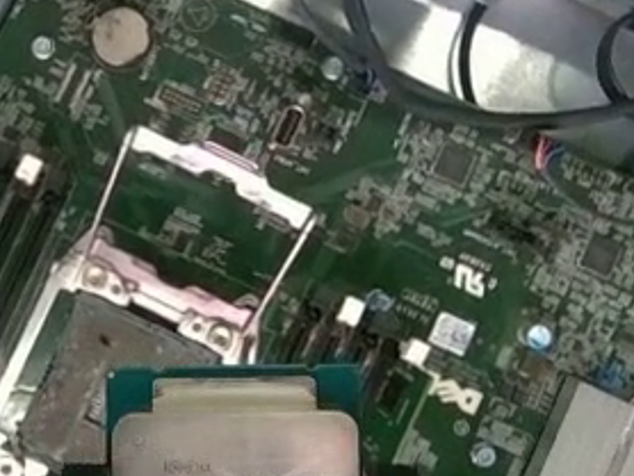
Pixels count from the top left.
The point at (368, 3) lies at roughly 329 mm from the camera.
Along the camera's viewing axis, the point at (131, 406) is 159 mm out.
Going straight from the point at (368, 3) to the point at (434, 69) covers 34 mm.
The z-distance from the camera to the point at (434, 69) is 332 mm.
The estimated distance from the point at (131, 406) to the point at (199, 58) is 175 mm.
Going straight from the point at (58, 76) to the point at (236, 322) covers 104 mm.
